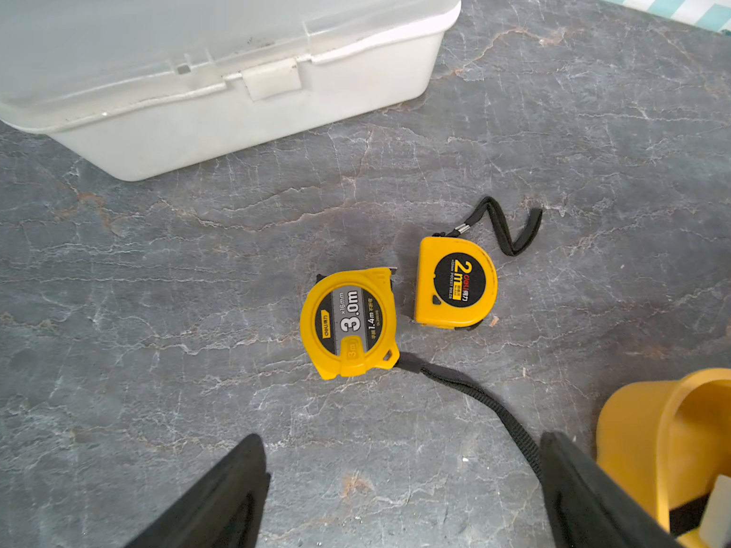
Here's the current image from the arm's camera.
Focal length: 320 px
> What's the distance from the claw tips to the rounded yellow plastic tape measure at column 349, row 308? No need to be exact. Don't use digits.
Four inches
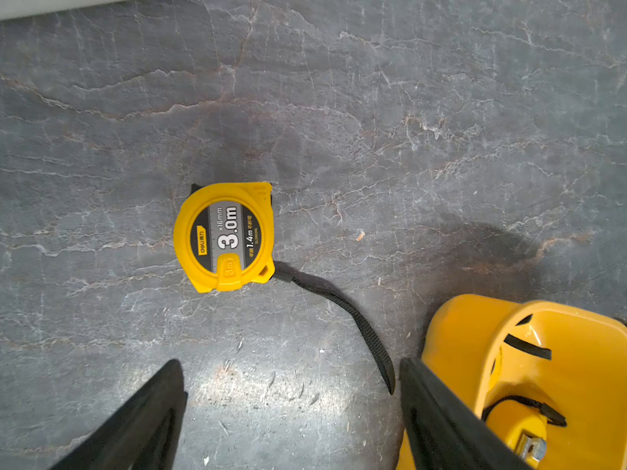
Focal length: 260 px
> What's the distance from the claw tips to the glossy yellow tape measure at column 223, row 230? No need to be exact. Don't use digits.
Three inches
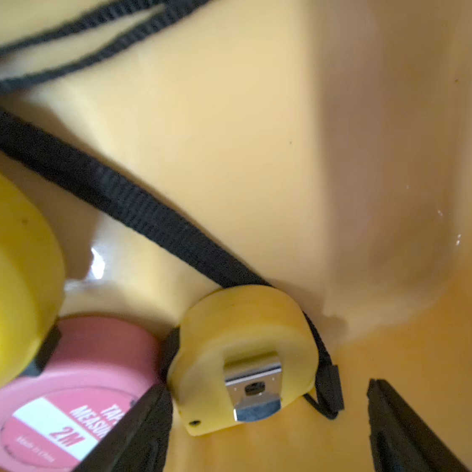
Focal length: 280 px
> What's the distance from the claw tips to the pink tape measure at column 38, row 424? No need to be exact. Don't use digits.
Three inches
